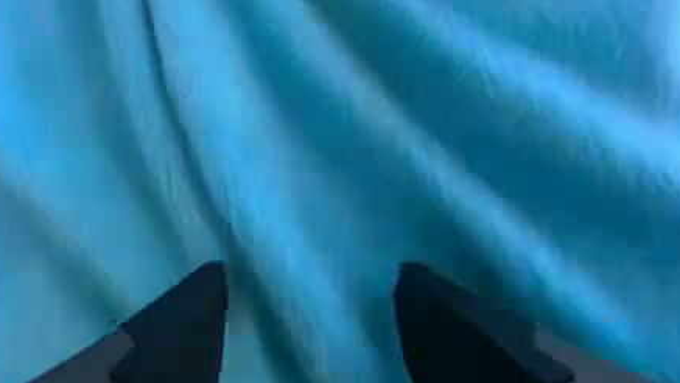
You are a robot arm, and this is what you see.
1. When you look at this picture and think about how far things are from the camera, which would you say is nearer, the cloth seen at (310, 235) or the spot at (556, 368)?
The spot at (556, 368)
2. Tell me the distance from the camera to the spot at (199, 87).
11.3 cm
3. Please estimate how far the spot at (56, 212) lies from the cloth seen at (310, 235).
6.1 cm
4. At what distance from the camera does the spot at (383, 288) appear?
11.3 cm
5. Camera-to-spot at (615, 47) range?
11.2 cm
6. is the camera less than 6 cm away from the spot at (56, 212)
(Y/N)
N
